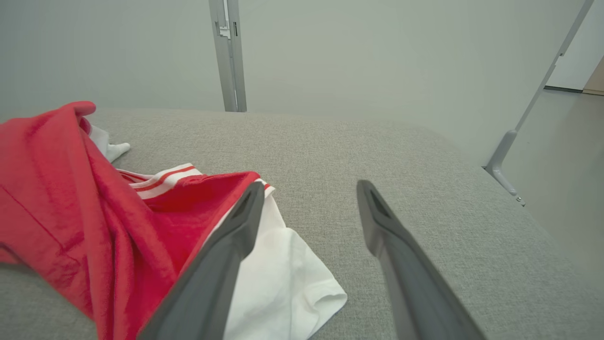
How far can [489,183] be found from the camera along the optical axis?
313 millimetres

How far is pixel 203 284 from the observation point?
6.3 cm

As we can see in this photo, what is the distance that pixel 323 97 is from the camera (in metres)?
0.71

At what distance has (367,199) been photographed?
94 mm

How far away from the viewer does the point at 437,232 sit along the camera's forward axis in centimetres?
23.1

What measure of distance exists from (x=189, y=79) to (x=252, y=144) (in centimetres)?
47.4

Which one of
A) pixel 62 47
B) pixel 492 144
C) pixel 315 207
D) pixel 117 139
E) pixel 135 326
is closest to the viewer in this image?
pixel 135 326

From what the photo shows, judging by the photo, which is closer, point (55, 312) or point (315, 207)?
point (55, 312)

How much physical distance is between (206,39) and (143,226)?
604mm

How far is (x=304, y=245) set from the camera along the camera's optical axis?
0.18m

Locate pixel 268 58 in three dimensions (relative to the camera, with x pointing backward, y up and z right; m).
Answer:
(-0.643, 0.306, -0.090)

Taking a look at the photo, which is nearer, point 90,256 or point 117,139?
point 90,256

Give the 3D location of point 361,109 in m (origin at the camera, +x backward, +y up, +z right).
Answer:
(-0.730, 0.187, 0.189)

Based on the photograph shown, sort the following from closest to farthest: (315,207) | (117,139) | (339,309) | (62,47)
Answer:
(339,309), (315,207), (117,139), (62,47)

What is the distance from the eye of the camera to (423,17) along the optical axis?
0.58 m

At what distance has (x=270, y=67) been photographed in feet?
2.15

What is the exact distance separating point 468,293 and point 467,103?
75.3 centimetres

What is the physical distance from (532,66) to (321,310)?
95.6 centimetres

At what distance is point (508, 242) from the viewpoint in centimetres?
23.1

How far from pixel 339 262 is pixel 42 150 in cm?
25.1

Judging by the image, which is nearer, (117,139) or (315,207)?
(315,207)

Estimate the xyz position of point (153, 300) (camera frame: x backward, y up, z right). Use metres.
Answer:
(-0.146, -0.084, -0.095)

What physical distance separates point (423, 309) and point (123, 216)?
189mm
